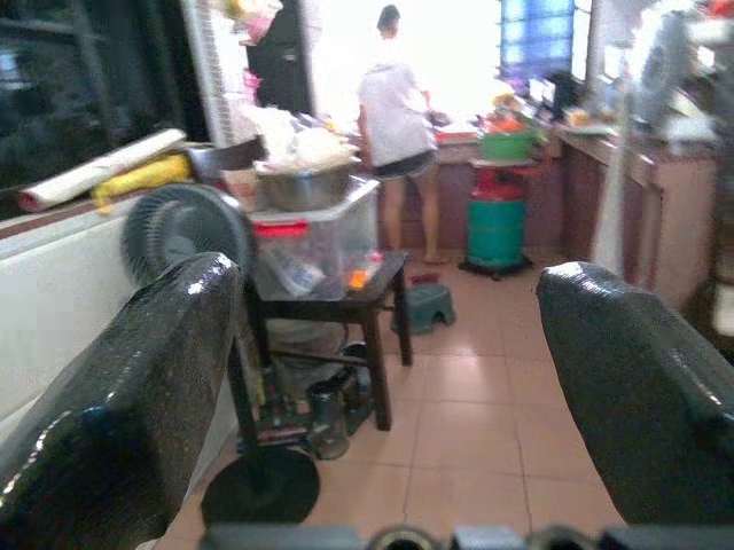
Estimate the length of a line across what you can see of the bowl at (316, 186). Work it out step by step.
Real size ~ 21.3 cm
Endpoints: (265, 193), (349, 182)
Size in the image = sqrt((349 - 265)**2 + (193 - 182)**2) = 85 px
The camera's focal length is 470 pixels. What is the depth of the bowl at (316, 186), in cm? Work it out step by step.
Depth = focal length * real size / size in the image = 470 * 21.3 / 85 = 117.8 cm
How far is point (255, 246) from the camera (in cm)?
88.3
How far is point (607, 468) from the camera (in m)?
0.077
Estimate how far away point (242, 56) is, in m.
1.427
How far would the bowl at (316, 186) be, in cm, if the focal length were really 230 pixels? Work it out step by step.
Depth = focal length * real size / size in the image = 230 * 21.3 / 85 = 57.6 cm
